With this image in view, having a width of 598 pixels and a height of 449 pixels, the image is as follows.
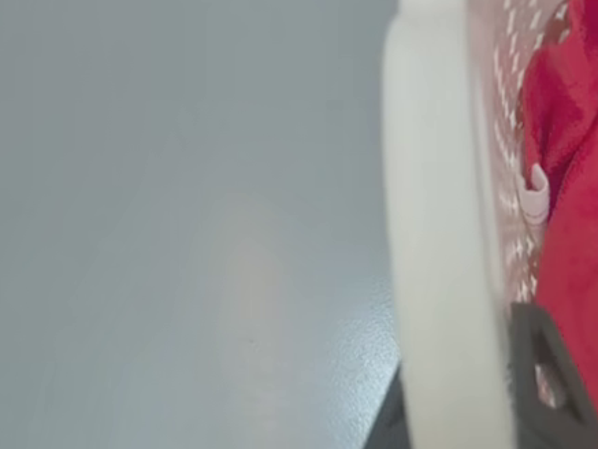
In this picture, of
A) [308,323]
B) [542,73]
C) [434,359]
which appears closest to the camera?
[434,359]

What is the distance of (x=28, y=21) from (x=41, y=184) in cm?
5.4

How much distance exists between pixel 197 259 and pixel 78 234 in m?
0.04

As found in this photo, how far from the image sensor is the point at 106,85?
0.25m

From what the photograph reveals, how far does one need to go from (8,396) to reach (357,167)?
0.14 m

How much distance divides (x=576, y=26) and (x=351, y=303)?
0.383ft

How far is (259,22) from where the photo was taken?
0.23 m

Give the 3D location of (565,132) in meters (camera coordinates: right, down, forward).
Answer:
(0.071, -0.026, 0.173)

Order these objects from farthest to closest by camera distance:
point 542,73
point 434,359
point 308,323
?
point 308,323 > point 542,73 > point 434,359

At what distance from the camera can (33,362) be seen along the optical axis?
26.1 cm

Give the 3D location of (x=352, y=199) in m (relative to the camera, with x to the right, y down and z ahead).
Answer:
(0.017, -0.008, 0.228)

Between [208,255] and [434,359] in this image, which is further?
[208,255]

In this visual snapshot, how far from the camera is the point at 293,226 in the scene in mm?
234

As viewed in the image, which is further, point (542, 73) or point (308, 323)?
point (308, 323)

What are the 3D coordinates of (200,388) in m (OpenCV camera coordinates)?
(-0.032, 0.056, 0.247)

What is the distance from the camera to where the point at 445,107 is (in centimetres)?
6.2

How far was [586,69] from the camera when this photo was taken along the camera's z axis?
16.7 cm

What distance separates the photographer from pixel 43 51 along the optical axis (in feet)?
0.83

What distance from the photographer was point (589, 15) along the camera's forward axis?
0.17m

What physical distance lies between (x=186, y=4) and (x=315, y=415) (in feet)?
0.47

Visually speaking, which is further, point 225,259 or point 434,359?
point 225,259

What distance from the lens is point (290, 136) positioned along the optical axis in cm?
23.2

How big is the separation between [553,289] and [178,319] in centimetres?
13.1
